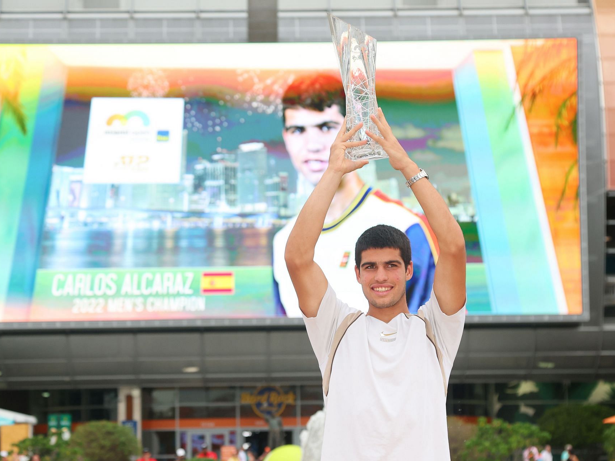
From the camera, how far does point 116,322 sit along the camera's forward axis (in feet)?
59.5

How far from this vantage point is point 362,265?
2519mm

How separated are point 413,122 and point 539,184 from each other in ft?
11.3

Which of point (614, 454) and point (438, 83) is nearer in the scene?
point (614, 454)

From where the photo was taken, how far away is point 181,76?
740 inches

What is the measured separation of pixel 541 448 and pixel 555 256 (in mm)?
4968

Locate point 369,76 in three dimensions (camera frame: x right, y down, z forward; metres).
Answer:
(0.23, -0.57, 2.77)

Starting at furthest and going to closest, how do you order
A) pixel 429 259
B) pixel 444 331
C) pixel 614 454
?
pixel 429 259 → pixel 614 454 → pixel 444 331

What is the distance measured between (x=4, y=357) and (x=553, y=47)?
52.2ft

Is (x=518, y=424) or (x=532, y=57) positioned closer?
(x=518, y=424)

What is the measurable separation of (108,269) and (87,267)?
50cm

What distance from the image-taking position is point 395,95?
62.1 feet

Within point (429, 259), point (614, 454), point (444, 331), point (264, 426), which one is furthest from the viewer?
point (264, 426)

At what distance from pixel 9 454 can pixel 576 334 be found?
45.5 ft

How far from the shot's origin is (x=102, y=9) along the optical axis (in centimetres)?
2058

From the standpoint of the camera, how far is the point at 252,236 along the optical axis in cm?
1840

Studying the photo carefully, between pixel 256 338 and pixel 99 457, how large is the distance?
16.2ft

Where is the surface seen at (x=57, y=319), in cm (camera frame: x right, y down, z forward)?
(-605, 216, 1806)

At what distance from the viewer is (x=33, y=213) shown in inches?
714

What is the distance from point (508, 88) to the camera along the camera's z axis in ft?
61.5

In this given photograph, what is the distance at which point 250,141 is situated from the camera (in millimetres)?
18739

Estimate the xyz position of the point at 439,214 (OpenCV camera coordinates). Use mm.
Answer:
(427, -52, 2422)

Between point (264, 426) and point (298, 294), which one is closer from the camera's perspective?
point (298, 294)
